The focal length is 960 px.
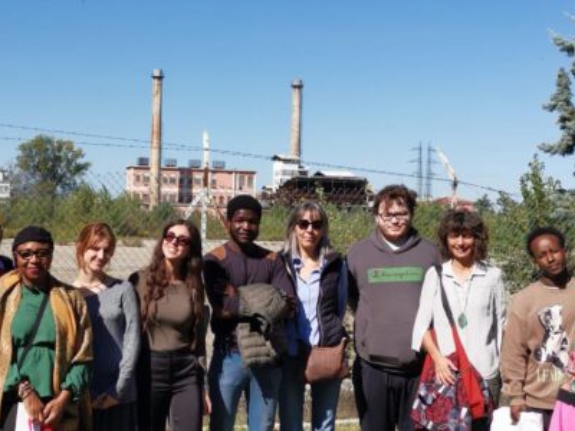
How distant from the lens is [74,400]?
13.6ft

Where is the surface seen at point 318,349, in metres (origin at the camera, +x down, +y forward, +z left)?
(0.69, 4.94, -0.16)

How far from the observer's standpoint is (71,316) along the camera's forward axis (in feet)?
13.6

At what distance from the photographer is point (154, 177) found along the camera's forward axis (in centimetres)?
816

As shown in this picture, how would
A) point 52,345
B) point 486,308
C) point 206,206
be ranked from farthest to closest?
point 206,206, point 486,308, point 52,345

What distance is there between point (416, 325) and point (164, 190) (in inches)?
212

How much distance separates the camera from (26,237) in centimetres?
414

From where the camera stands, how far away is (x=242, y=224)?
4.92 metres

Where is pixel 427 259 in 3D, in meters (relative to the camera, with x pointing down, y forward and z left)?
(0.23, 5.03, -0.72)

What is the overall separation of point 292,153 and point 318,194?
30.2 meters

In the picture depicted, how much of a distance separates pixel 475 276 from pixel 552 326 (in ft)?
1.46

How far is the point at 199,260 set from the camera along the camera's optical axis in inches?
185

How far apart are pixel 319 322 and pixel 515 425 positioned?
1.08m

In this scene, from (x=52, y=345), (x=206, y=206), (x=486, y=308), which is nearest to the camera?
(x=52, y=345)

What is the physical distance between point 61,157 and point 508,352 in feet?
210

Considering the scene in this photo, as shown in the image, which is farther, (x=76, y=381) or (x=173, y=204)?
(x=173, y=204)

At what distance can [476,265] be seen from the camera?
494 centimetres

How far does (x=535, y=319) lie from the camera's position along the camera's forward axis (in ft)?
15.5

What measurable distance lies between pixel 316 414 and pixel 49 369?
1.58 meters

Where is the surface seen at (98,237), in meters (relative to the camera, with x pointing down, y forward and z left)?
(0.10, 4.42, 0.88)

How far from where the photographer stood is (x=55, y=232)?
279 inches

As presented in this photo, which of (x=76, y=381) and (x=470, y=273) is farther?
(x=470, y=273)

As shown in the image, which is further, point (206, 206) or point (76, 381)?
point (206, 206)
